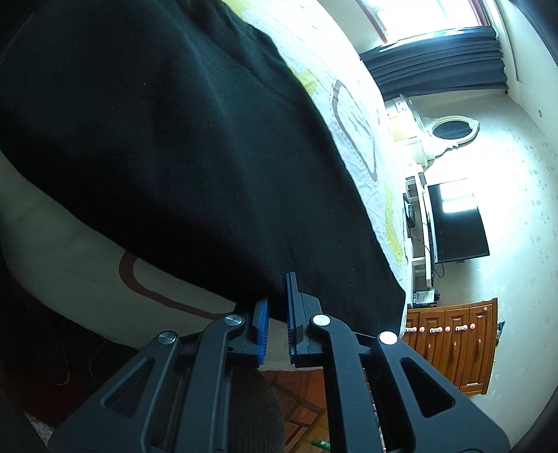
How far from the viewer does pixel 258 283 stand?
0.10 meters

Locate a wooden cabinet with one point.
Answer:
[453,342]

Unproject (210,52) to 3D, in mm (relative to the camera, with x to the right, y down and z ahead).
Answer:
(-48, -124, 110)

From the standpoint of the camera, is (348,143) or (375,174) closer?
(348,143)

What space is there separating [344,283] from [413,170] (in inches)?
90.25

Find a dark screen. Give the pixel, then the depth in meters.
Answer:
(457, 223), 1.413 meters

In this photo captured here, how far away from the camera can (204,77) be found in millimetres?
94

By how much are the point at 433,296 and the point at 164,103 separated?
1.89 m

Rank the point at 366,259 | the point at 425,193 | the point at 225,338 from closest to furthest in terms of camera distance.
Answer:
the point at 225,338
the point at 366,259
the point at 425,193

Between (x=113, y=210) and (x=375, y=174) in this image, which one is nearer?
(x=113, y=210)

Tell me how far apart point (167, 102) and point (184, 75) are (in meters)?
0.02

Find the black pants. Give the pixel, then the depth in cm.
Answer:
(167,146), 8.1 cm

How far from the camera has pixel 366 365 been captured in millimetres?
63

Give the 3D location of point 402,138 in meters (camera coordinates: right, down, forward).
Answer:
(1.421, -0.994, 2.029)

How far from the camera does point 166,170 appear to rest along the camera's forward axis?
7.9 cm

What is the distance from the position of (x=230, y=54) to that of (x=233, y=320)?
0.589 ft

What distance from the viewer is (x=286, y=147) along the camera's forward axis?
0.17m

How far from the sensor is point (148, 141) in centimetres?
7.4

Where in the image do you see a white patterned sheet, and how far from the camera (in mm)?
(352, 104), 462 mm

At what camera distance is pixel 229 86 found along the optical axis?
123 mm

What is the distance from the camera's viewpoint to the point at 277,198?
0.15m
